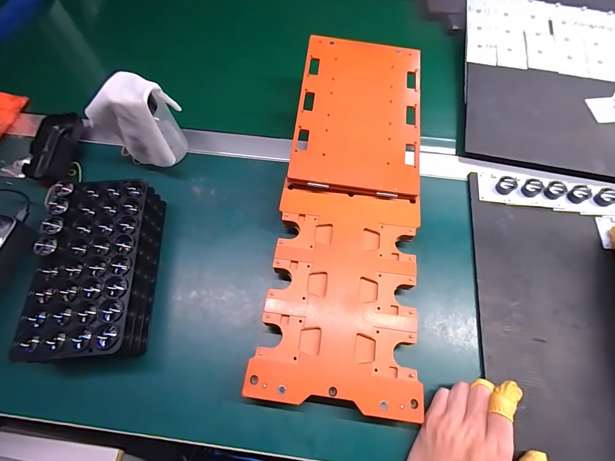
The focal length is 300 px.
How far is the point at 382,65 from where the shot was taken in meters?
0.423

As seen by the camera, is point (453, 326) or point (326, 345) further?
point (453, 326)

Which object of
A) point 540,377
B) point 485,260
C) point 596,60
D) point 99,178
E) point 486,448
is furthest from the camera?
point 596,60

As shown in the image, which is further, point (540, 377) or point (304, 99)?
point (304, 99)

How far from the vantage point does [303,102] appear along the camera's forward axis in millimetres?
398

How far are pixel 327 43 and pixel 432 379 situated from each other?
0.444m

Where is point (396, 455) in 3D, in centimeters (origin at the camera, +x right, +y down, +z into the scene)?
(8.6, 21.8, 29.2)

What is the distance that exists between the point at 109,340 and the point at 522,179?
0.519 metres

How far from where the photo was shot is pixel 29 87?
627mm

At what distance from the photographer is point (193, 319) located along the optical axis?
34.7 cm

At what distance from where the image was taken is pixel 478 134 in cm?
43.9

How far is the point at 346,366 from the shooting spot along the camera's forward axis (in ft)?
0.982

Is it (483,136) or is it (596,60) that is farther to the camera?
(596,60)

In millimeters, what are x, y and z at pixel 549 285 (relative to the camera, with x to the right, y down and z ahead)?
(289, 66, 360)

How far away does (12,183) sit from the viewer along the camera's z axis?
1.359 feet

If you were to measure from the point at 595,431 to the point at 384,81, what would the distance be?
0.453 m

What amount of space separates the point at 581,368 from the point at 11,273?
63.6 centimetres

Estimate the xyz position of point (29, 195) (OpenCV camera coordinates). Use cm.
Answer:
(-35.1, -4.4, 39.0)

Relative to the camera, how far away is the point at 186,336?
1.117 ft

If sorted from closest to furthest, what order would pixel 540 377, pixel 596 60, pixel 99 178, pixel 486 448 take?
pixel 486 448, pixel 540 377, pixel 99 178, pixel 596 60

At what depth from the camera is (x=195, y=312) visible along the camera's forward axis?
0.349 metres

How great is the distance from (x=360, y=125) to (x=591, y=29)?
483 millimetres

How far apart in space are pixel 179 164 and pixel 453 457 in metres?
0.461
